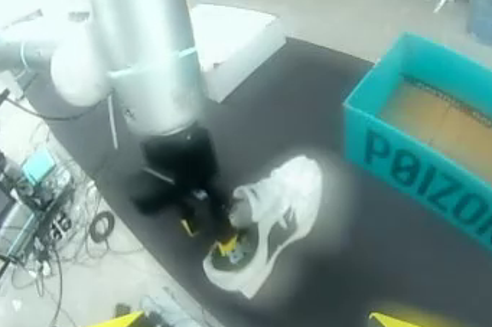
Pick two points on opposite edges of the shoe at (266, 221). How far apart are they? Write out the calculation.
Real size ≈ 26.3 cm
Endpoints: (238, 289), (295, 157)
Size in pixels = √((295 - 238)² + (289 - 157)²) = 144 px
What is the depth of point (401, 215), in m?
0.528
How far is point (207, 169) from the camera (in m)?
0.355
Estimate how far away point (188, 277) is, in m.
0.581
